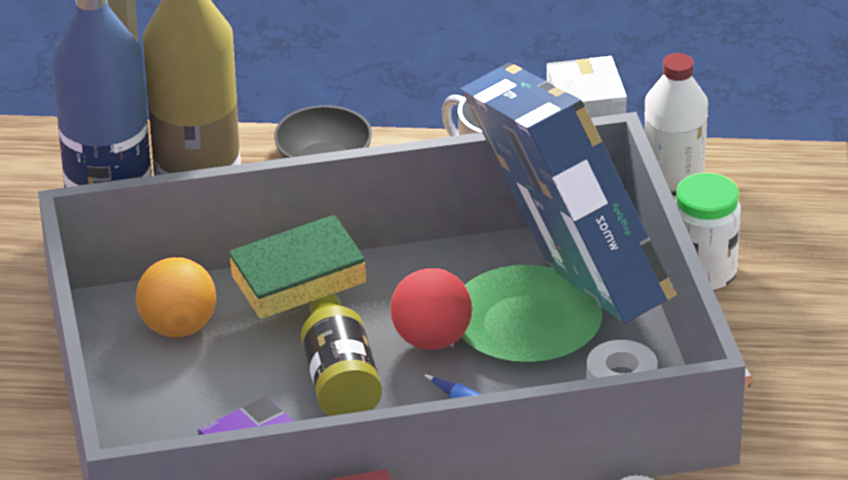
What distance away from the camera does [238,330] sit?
10.482ft

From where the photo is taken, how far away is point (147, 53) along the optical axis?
3178mm

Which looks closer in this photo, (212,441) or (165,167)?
(212,441)

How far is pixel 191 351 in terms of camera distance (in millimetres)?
3171

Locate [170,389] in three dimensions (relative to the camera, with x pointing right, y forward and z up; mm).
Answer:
(-242, 3127, -143)

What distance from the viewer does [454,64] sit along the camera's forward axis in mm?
4644

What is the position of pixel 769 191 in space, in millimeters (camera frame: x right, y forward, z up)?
(355, 3364, 50)

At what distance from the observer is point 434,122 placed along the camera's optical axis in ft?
14.881

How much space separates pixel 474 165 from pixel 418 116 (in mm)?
1298

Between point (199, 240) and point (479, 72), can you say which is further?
point (479, 72)

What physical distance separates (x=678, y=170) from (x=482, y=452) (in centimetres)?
48.5

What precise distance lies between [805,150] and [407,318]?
54.3 cm

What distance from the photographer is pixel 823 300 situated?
322.4 centimetres

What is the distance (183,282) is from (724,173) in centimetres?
60.6

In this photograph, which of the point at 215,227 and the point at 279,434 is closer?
the point at 279,434

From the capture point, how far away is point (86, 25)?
3124 mm

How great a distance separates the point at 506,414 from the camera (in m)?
2.940
